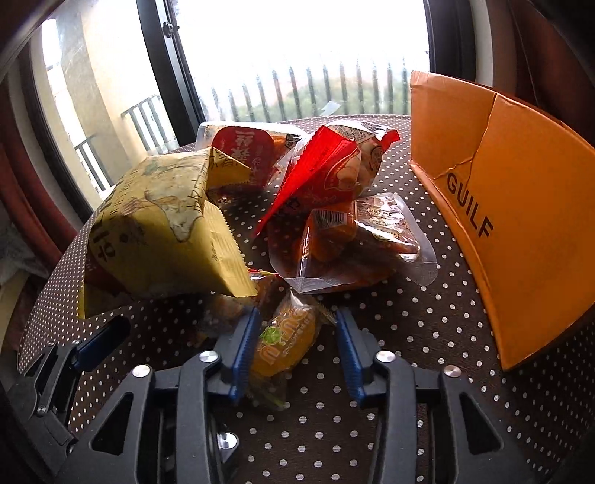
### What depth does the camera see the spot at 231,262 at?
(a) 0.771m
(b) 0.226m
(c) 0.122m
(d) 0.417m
(c) 0.122m

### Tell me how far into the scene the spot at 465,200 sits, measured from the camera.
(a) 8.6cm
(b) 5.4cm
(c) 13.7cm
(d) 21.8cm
(c) 13.7cm

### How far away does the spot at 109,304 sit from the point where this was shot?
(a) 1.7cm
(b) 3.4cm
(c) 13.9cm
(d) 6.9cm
(c) 13.9cm

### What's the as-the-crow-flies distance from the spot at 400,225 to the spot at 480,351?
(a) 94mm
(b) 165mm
(a) 94mm

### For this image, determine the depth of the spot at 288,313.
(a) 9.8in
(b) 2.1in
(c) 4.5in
(c) 4.5in

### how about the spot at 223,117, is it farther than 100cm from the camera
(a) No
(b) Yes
(a) No

